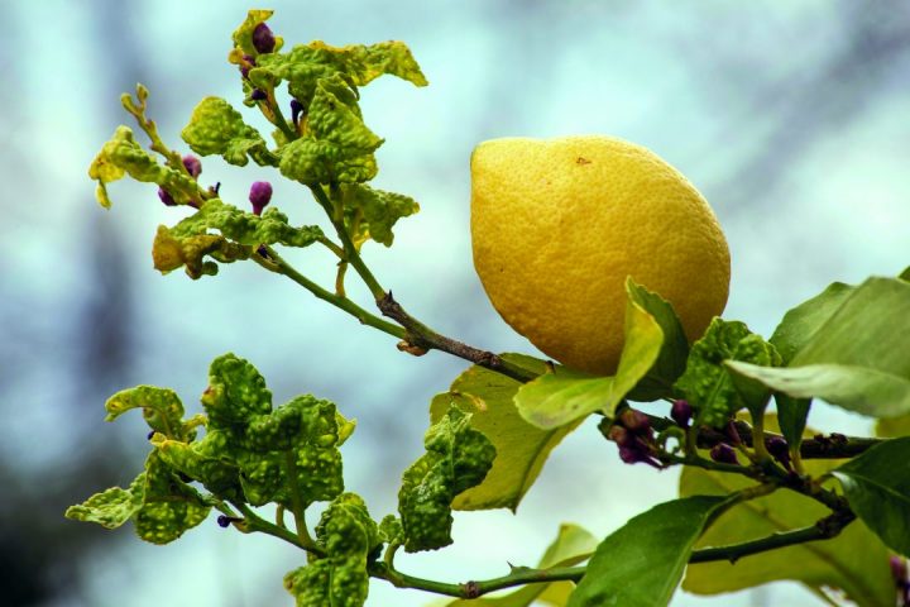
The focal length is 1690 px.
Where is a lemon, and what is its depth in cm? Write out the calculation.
Location: (589, 242)
Opposite edges: (473, 201), (728, 287)
Apparent size = sqrt((728 - 473)^2 + (287 - 201)^2) = 269 px
Physical size: about 8.2 cm
Distance = focal length * physical size / apparent size = 1690 * 8.2 / 269 = 51.5 cm
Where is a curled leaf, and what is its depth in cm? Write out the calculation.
Location: (441, 479)
Opposite edges: (408, 551), (469, 415)
Apparent size = sqrt((469 - 408)^2 + (551 - 415)^2) = 149 px
Physical size: about 4.3 cm
Distance = focal length * physical size / apparent size = 1690 * 4.3 / 149 = 48.8 cm
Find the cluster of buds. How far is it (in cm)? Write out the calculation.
Location: (633, 438)
Opposite edges: (622, 412), (657, 468)
Apparent size = sqrt((657 - 622)^2 + (468 - 412)^2) = 66 px
Physical size: about 1.9 cm
Distance = focal length * physical size / apparent size = 1690 * 1.9 / 66 = 48.7 cm
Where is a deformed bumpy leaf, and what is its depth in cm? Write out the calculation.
Location: (335, 65)
Opposite edges: (249, 72), (415, 61)
Apparent size = sqrt((415 - 249)^2 + (72 - 61)^2) = 166 px
Physical size: about 5.1 cm
Distance = focal length * physical size / apparent size = 1690 * 5.1 / 166 = 51.9 cm
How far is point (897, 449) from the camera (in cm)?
48.8
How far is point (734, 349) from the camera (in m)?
0.480
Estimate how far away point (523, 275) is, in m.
0.512
